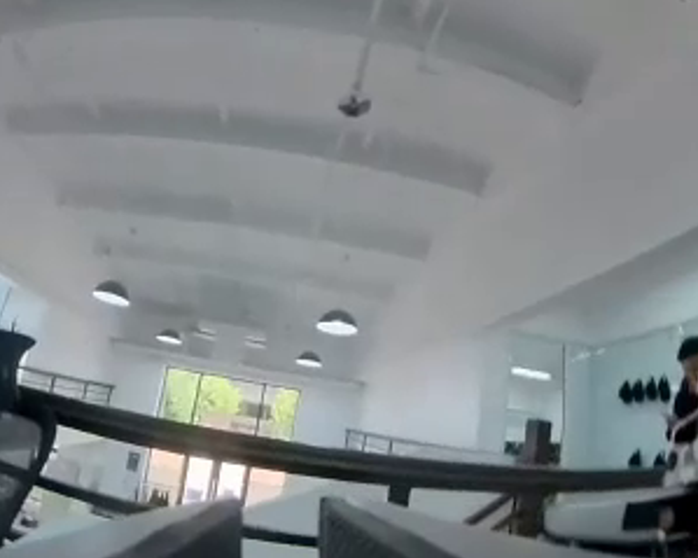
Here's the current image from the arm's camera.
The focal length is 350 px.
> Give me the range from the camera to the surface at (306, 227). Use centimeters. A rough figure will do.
~475 centimeters
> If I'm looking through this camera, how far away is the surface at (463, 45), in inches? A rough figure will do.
~95 inches
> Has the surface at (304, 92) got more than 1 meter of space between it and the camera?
yes
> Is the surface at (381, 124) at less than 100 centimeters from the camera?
no
